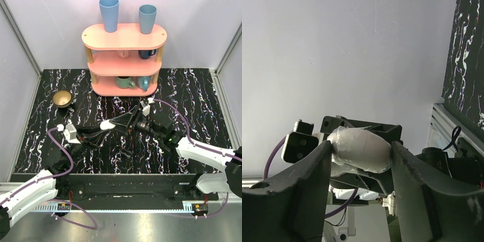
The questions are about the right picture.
Measured at the fingertips, my distance to the case @ 361,147 is 0.010m.
